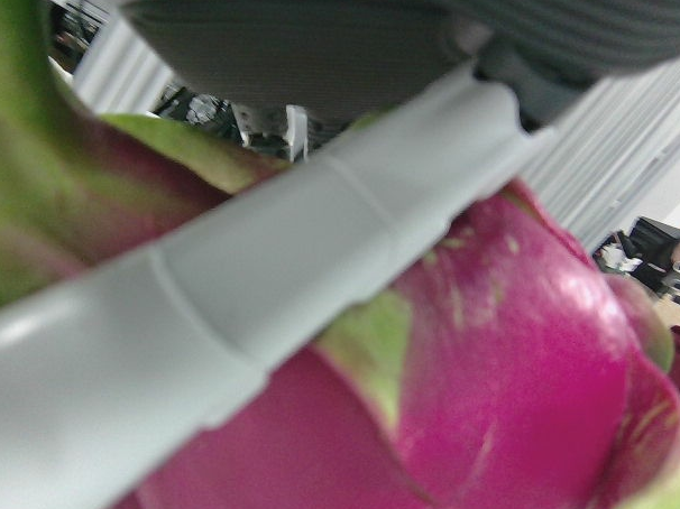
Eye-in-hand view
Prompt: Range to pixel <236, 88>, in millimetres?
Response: I'd say 103 mm.

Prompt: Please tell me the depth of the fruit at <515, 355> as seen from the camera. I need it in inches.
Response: About 3.4 in.

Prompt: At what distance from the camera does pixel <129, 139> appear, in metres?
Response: 0.086 m, roughly.

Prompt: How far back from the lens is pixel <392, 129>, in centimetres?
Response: About 7.4 cm from the camera.

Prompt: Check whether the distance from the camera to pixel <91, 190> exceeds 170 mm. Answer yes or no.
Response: No

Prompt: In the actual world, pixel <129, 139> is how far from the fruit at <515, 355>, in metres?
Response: Looks like 0.074 m.

